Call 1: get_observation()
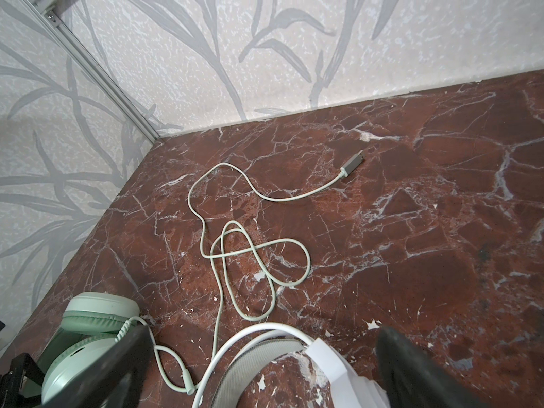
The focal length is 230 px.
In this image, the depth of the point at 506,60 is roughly 40 cm.
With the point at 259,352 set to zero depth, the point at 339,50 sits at 21 cm.
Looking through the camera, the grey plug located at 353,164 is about 38 cm away.
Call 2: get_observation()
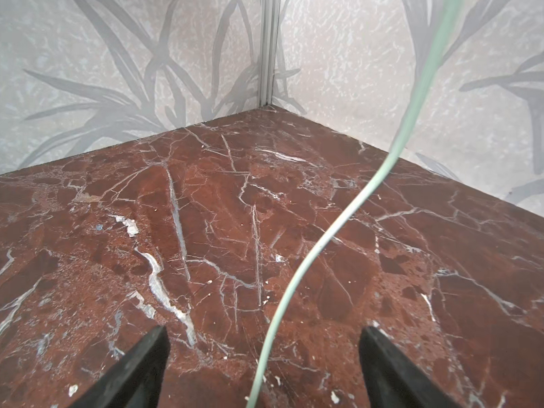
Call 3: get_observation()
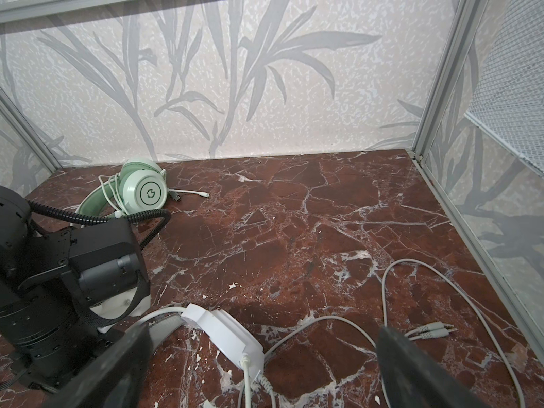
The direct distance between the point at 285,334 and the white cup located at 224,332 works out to 11 cm.
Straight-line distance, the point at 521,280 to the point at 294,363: 38 cm.
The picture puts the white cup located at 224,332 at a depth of 27 cm.
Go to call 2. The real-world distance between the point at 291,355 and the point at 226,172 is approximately 27 cm.
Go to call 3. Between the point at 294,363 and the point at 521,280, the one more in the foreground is the point at 294,363.
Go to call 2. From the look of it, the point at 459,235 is 32 cm from the camera.
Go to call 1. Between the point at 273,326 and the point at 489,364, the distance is 20 cm.
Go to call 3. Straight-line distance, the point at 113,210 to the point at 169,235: 21 cm.
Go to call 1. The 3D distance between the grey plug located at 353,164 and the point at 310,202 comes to 9 cm.
